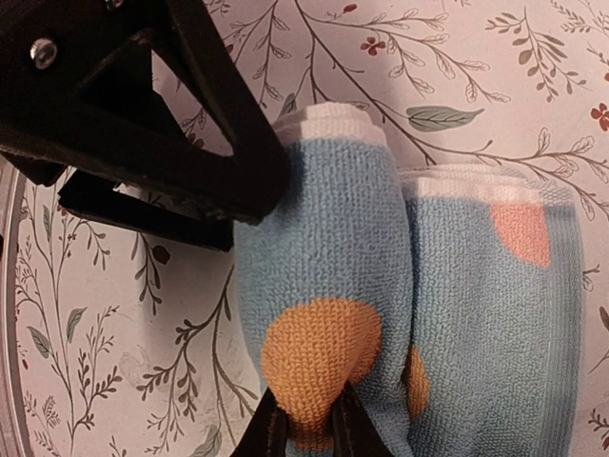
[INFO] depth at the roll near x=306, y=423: 7.0 centimeters
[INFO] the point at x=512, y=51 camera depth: 12.4 centimeters
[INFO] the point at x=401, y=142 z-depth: 12.8 centimeters
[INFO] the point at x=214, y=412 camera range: 12.1 centimeters
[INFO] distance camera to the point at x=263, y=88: 14.9 centimeters
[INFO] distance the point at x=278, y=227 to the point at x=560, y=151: 12.7 centimeters
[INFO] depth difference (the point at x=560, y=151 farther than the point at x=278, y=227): 2.9 centimeters
